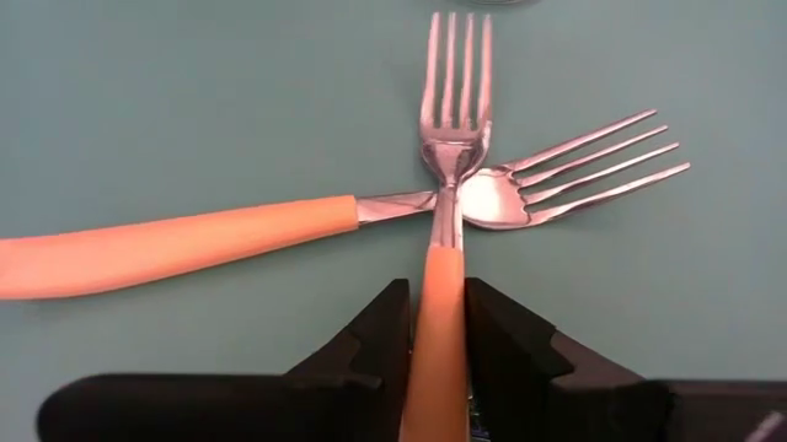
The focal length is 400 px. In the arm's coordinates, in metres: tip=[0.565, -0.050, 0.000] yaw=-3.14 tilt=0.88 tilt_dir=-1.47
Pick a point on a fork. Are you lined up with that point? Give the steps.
Fork: at (433, 306)
Going straight down, the gripper lands at: (433, 294)
Offset right in the picture ≈ 0.000 m
Offset up in the picture ≈ -0.007 m
Picture right, in the arm's axes = (cos(yaw), sin(yaw)) = (cos(-3.14), sin(-3.14)) = (-1.000, -0.002)
Picture up, in the arm's axes = (-sin(yaw), cos(yaw)) = (0.002, -1.000)
Move = offset right × picture right + offset up × picture up = 0.000 × (-1.000, -0.002) + (-0.007) × (0.002, -1.000) = (0.000, 0.007) m
Target = tip + move = (0.565, -0.050) + (0.000, 0.007) = (0.565, -0.043) m
Length of the move = √(0.000² + 0.007²) = 0.007 m
Lined up (within 0.02 m)? 0.007 < 0.02, so yes
